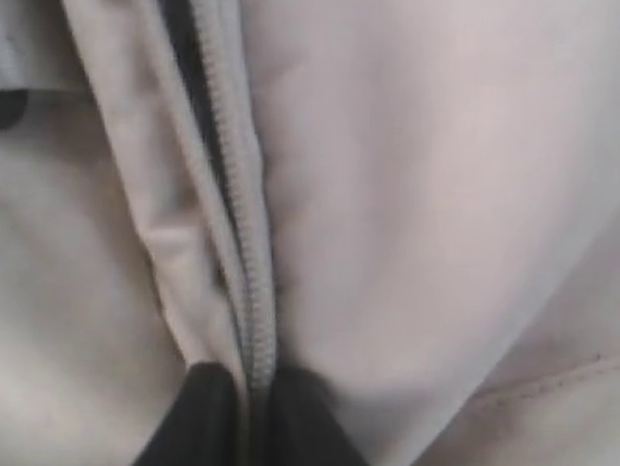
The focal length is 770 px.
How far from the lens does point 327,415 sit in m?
0.10

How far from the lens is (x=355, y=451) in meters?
0.10

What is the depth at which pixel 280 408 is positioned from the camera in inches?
4.02

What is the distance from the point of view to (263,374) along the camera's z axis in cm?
11.5

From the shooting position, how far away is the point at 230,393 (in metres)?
0.11

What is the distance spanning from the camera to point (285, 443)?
9.4 centimetres

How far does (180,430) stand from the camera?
0.310 ft
